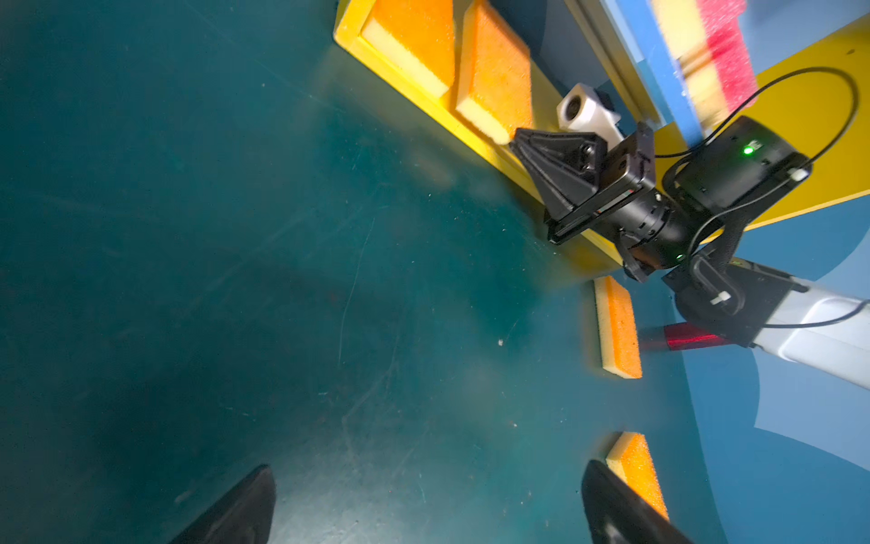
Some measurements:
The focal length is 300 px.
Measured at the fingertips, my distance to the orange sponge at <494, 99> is 25.3 cm.
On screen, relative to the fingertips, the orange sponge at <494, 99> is higher.
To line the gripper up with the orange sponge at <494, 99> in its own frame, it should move 5.6 cm to the right and 11.1 cm up.
